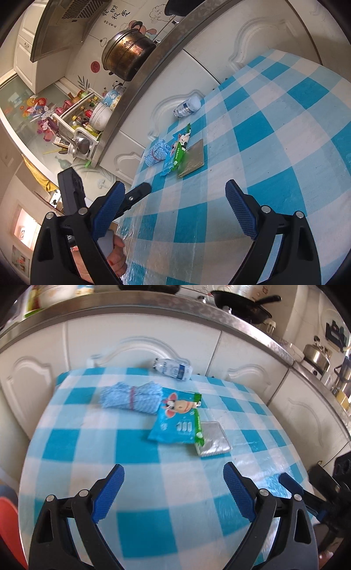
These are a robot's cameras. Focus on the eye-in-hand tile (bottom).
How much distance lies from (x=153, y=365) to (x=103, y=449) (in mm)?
240

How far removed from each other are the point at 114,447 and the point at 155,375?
22.0cm

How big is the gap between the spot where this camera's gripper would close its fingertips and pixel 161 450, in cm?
5.0

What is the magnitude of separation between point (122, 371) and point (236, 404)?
0.299 metres

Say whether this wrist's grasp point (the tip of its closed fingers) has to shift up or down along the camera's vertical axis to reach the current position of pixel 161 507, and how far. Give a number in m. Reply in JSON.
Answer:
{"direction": "down", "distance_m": 0.052}

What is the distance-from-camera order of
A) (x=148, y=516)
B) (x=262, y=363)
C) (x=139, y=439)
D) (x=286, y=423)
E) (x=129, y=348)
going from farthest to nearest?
1. (x=286, y=423)
2. (x=262, y=363)
3. (x=129, y=348)
4. (x=139, y=439)
5. (x=148, y=516)

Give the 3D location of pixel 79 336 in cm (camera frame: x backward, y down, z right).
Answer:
(-21.1, -22.6, -23.1)

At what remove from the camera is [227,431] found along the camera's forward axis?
237 millimetres

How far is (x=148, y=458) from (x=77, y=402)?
0.547ft

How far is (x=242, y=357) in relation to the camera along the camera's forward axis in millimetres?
352

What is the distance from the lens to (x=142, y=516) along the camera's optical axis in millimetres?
115

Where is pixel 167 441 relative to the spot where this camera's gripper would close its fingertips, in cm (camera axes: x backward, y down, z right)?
(-4.6, -1.7, -0.8)

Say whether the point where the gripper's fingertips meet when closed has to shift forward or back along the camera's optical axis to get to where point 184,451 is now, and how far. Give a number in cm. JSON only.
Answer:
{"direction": "forward", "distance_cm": 5.3}

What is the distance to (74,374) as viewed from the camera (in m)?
0.250

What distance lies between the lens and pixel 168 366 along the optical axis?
0.295 metres

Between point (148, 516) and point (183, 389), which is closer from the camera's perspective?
point (148, 516)

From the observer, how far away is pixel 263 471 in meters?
0.191

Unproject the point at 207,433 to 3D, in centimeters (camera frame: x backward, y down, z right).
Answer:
(-20.4, 0.8, 5.3)

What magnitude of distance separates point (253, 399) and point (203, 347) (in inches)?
9.11

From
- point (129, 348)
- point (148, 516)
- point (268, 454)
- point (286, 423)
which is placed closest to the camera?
point (148, 516)

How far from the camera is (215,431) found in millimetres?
211

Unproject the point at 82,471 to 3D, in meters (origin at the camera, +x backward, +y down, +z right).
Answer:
(-0.127, 0.052, -0.107)

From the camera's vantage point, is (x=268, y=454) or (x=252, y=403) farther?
(x=252, y=403)

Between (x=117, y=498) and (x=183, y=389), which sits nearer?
(x=117, y=498)

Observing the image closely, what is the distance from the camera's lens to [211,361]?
1.165 feet

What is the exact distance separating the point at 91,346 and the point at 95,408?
0.196 meters

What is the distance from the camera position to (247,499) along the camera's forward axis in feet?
0.217
